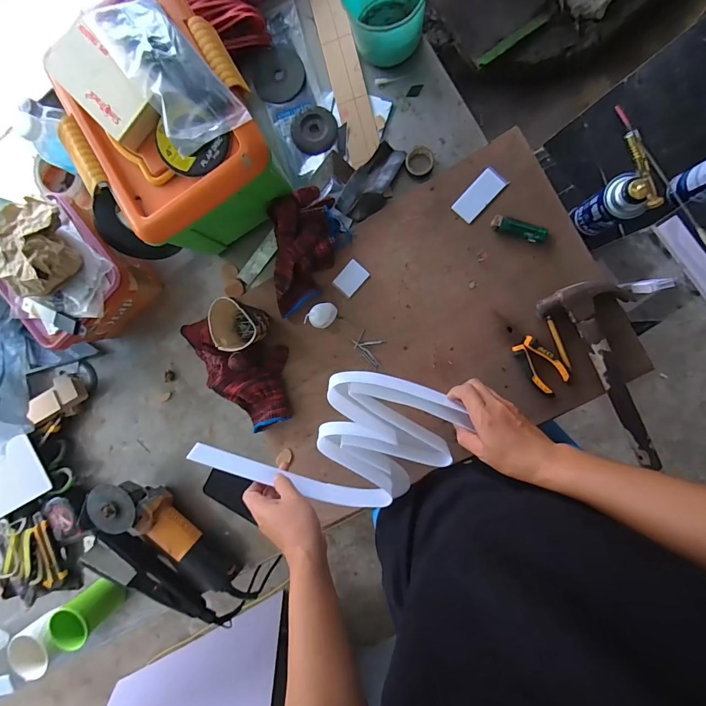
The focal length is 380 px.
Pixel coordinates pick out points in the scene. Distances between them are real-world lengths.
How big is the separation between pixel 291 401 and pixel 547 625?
0.489 meters

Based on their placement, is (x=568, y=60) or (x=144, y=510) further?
(x=568, y=60)

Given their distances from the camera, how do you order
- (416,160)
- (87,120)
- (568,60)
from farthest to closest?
(568,60) > (416,160) > (87,120)

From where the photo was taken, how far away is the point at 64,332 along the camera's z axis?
61.4 cm

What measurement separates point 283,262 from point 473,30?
1062 mm

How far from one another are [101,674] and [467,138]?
89.92 inches

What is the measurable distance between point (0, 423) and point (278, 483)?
431 millimetres

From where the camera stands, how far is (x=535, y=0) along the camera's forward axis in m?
1.093

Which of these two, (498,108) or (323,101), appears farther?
(498,108)

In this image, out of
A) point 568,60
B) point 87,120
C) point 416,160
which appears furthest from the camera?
point 568,60

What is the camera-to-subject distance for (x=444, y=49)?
1.195 meters

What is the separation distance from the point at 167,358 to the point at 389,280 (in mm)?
431

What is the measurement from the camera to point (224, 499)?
2.284ft

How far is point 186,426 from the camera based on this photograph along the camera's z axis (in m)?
0.717

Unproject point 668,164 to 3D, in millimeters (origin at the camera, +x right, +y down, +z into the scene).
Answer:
(604, -361, 736)

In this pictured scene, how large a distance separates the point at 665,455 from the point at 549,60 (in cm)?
130.2

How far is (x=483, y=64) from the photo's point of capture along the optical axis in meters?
1.136

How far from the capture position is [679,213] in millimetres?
524

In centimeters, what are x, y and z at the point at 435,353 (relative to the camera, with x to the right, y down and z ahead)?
(13.3, 0.1, 62.0)

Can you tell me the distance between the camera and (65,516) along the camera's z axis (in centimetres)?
72.3

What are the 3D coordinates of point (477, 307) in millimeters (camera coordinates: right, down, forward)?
(194, -71, 601)

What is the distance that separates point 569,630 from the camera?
0.775 feet
